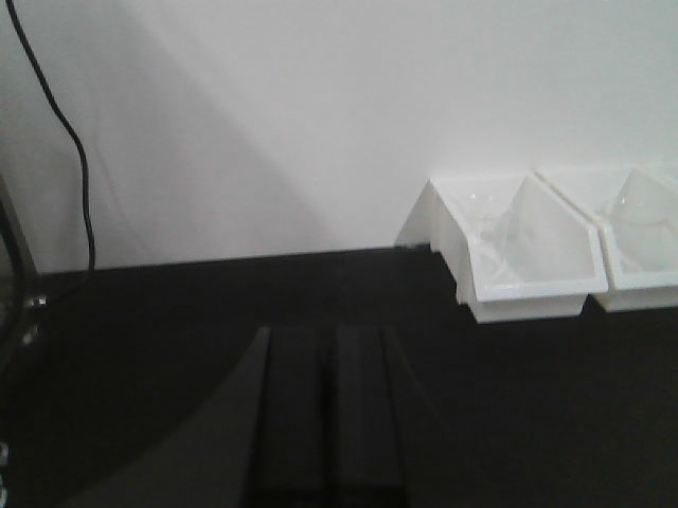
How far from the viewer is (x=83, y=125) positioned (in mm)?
708

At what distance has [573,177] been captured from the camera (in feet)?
2.587

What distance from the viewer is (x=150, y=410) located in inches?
21.90

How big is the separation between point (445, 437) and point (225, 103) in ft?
2.232

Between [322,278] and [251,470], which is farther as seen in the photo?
[322,278]

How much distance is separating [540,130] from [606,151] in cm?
11.5

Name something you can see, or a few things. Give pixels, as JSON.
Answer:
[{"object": "black cable", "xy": [84, 169]}]

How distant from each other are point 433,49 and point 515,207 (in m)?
0.264

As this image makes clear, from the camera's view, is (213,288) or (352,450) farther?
(213,288)

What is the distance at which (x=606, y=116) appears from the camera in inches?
30.02

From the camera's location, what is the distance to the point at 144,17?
2.147 feet

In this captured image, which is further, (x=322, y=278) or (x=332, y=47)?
(x=322, y=278)

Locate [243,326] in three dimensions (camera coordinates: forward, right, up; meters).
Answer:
(0.673, -0.107, -0.124)

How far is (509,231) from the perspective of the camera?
0.785m

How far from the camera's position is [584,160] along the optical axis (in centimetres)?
79.2

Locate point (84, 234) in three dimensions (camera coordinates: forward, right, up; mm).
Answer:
(783, -360, -6)

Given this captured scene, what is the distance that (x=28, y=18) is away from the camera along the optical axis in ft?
2.112

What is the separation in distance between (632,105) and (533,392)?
46.4cm
